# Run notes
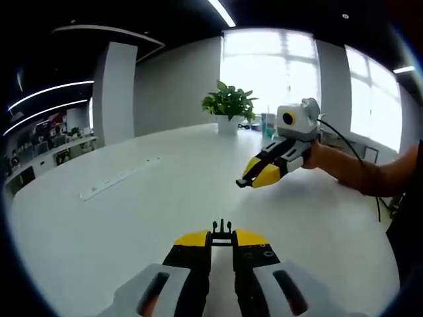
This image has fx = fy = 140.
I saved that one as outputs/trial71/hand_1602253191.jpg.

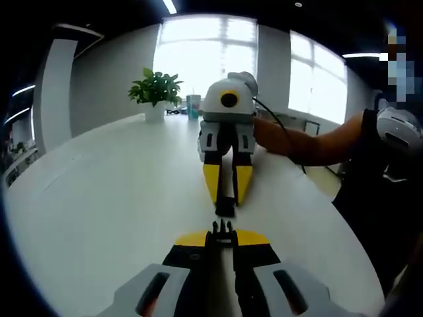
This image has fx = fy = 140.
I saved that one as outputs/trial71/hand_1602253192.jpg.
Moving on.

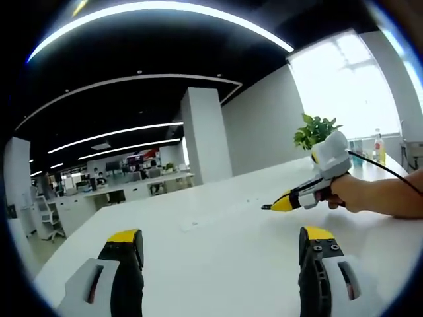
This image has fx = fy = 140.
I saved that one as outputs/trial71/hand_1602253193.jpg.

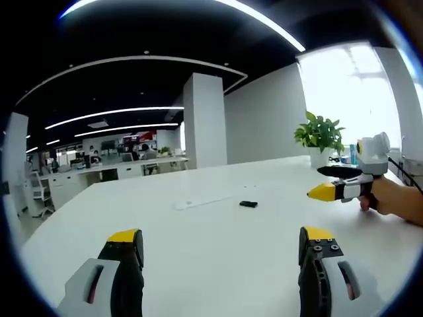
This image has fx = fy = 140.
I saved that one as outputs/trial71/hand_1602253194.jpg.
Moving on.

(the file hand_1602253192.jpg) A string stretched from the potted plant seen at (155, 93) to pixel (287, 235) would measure ninety centimetres.
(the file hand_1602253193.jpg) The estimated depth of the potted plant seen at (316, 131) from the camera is seventy-one centimetres.
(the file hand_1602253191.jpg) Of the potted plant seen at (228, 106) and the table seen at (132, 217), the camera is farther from the potted plant.
